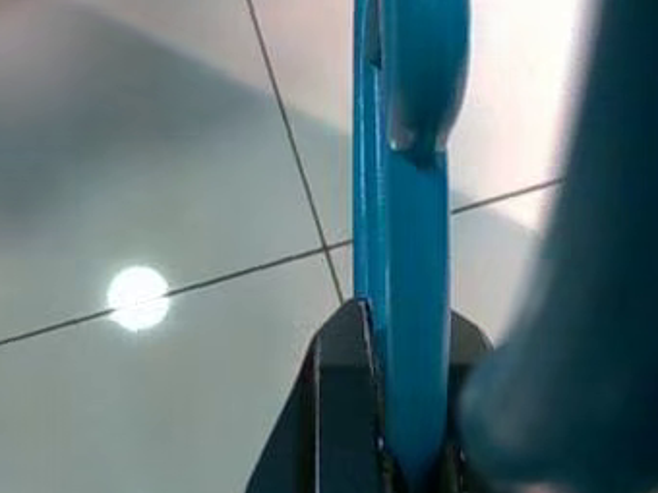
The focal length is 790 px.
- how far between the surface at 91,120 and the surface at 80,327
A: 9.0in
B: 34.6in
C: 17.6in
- A
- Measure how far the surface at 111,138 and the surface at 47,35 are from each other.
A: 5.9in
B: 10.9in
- A
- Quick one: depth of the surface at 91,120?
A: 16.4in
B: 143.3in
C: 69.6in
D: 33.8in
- D
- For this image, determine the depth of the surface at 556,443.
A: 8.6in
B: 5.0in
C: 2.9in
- C
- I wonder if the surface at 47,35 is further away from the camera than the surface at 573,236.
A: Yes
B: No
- A
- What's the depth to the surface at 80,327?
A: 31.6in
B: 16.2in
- A
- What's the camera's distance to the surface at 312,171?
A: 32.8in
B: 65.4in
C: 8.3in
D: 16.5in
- A
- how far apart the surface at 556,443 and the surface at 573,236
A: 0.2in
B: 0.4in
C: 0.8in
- C
